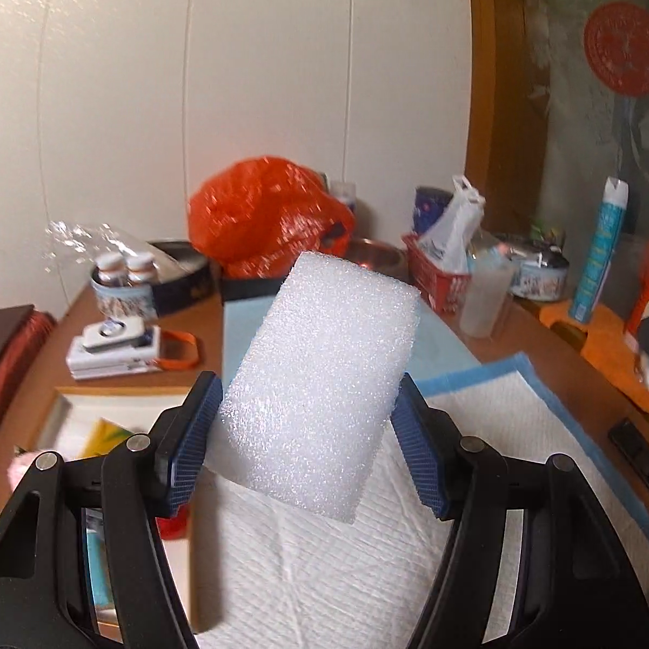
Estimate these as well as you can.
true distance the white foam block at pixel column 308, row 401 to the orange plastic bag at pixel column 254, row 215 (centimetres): 50.6
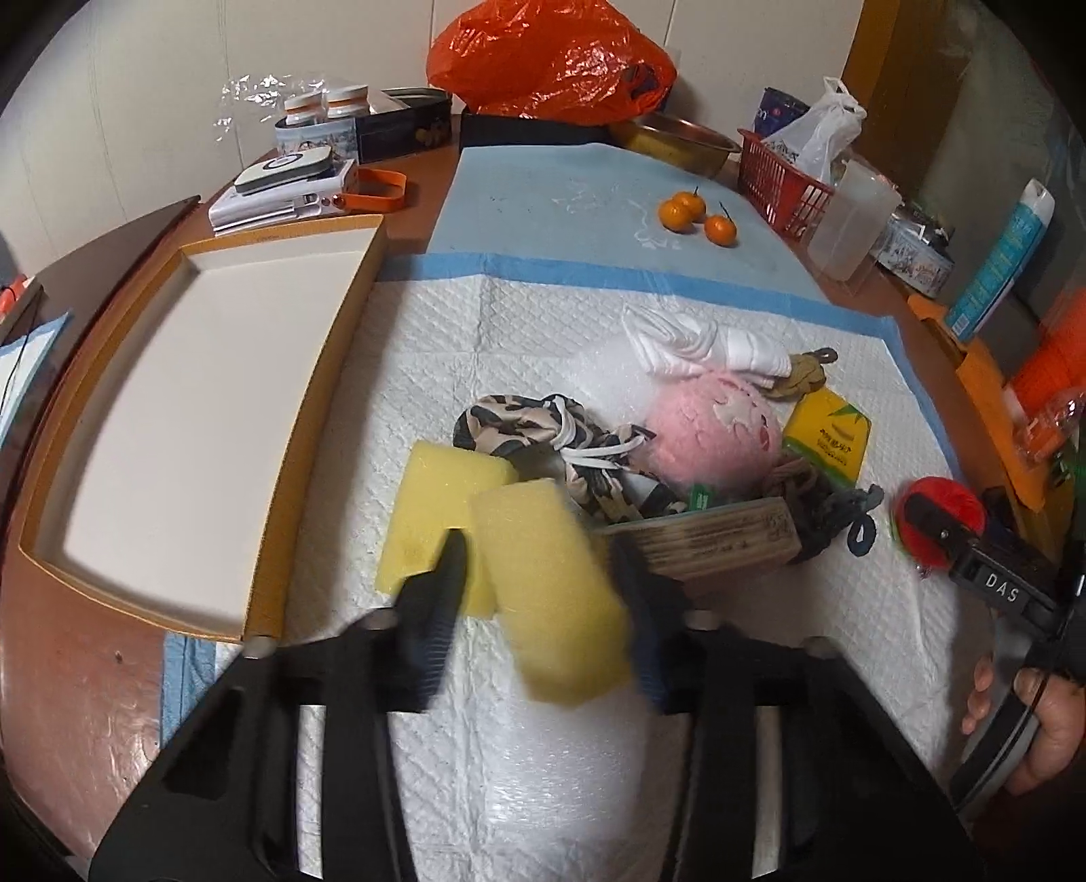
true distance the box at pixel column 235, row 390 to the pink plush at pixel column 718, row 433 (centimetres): 25.8
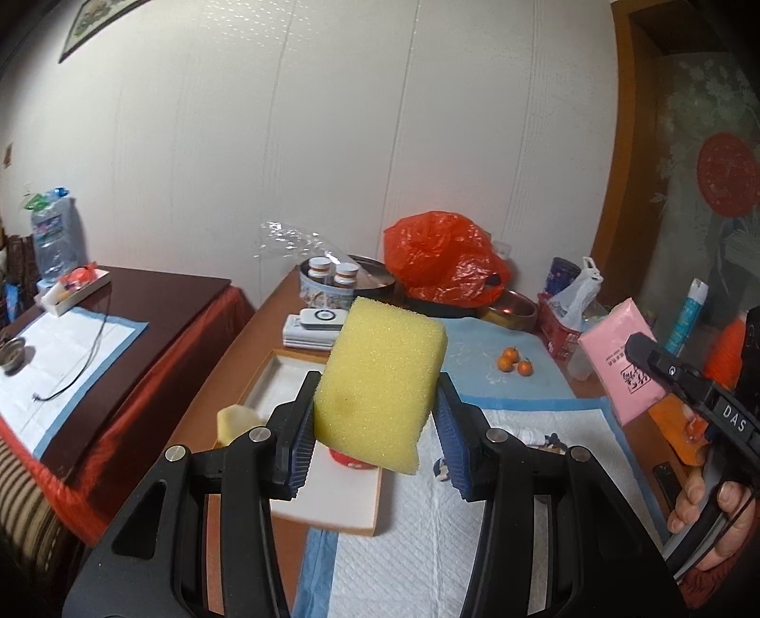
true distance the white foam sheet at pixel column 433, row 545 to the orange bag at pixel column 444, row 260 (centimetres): 58.9
